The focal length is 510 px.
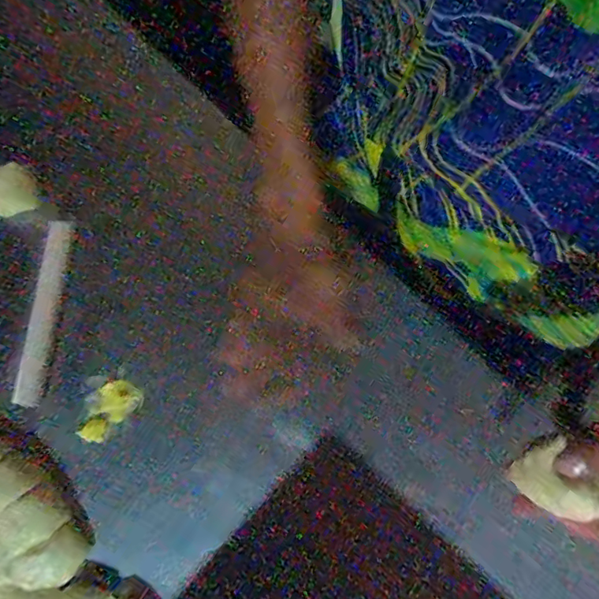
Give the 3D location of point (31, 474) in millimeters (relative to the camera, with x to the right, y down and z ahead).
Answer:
(-219, 143, 418)

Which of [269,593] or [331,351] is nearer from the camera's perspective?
[269,593]

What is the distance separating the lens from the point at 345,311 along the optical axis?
0.458 metres

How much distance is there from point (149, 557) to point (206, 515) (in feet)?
0.176

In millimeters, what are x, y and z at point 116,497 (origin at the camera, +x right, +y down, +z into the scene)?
(-153, 165, 424)

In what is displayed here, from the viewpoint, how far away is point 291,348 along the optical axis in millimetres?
463

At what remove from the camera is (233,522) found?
42.0 cm

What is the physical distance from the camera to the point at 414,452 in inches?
16.18

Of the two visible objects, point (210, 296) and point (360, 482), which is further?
point (210, 296)

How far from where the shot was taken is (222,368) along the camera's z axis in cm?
46.2

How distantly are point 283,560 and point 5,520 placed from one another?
0.725 feet

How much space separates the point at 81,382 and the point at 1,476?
9.3cm

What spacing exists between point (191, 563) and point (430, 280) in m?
0.303

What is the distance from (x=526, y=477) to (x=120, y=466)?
1.042 feet

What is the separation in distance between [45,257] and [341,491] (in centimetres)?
33.9

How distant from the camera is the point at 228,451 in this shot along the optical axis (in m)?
0.443

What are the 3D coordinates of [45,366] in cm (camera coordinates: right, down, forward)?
(-22.5, 5.9, 45.2)

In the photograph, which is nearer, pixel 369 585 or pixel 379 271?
pixel 369 585

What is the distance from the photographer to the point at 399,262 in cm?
44.5

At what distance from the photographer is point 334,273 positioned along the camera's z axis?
0.462m

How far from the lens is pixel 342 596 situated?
1.256 ft
